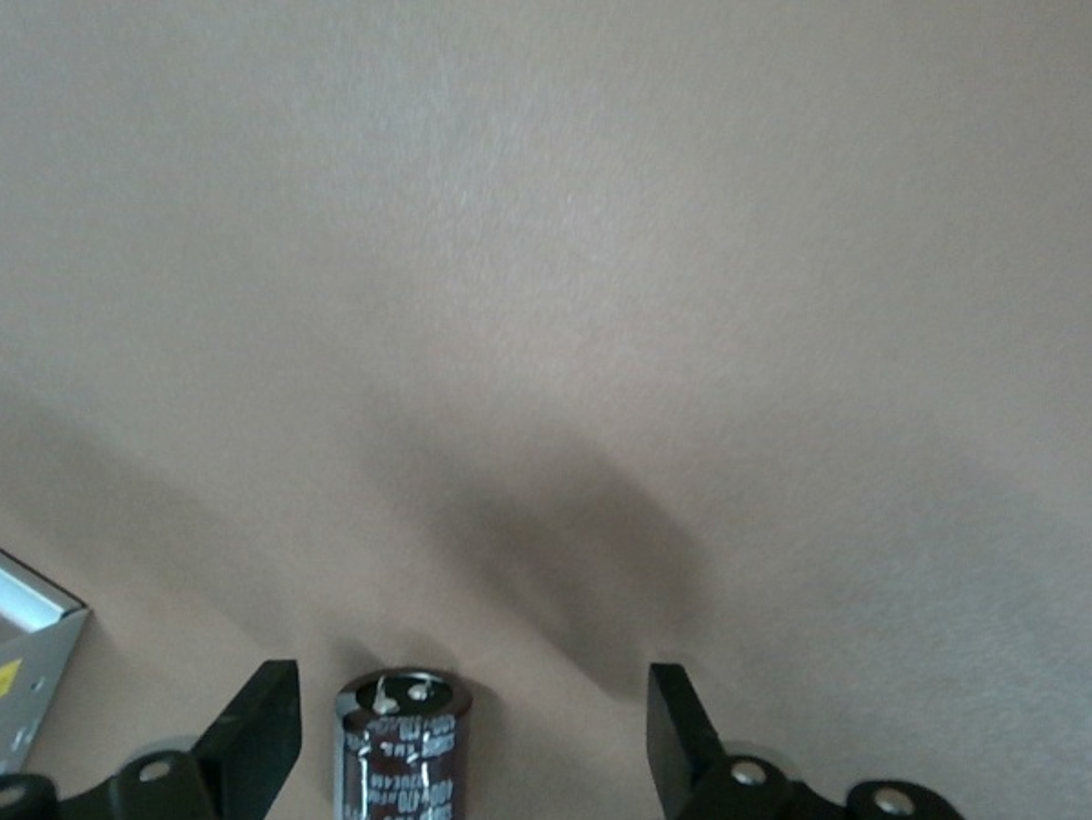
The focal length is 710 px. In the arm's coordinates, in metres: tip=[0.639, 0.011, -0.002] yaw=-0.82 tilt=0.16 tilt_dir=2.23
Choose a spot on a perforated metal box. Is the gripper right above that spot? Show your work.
Perforated metal box: at (4, 626)
Going straight down, the gripper lands at: (472, 710)
Offset right in the picture ≈ -0.112 m
Offset up in the picture ≈ 0.020 m
Picture right, in the arm's axes = (cos(yaw), sin(yaw)) = (cos(-0.82), sin(-0.82)) = (0.682, -0.731)
Picture up, in the arm's axes = (-sin(yaw), cos(yaw)) = (0.731, 0.682)
Move = offset right × picture right + offset up × picture up = -0.112 × (0.682, -0.731) + 0.020 × (0.731, 0.682) = (-0.062, 0.096) m
New position = tip + move = (0.639, 0.011) + (-0.062, 0.096) = (0.577, 0.107) m
Distance to move = √((-0.062)² + 0.096²) = 0.114 m
Lined up (within 0.02 m)? 0.114 ≥ 0.02, so no
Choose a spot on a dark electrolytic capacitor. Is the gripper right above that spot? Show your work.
Dark electrolytic capacitor: at (398, 800)
Going straight down, the gripper lands at: (472, 710)
Offset right in the picture ≈ -0.010 m
Offset up in the picture ≈ -0.010 m
Picture right, in the arm's axes = (cos(yaw), sin(yaw)) = (cos(-0.82), sin(-0.82)) = (0.682, -0.731)
Picture up, in the arm's axes = (-sin(yaw), cos(yaw)) = (0.731, 0.682)
Move = offset right × picture right + offset up × picture up = -0.010 × (0.682, -0.731) + (-0.010) × (0.731, 0.682) = (-0.014, 0.000) m
New position = tip + move = (0.639, 0.011) + (-0.014, 0.000) = (0.625, 0.011) m
Distance to move = √((-0.014)² + 0.000²) = 0.014 m
Lined up (within 0.02 m)? 0.014 < 0.02, so yes
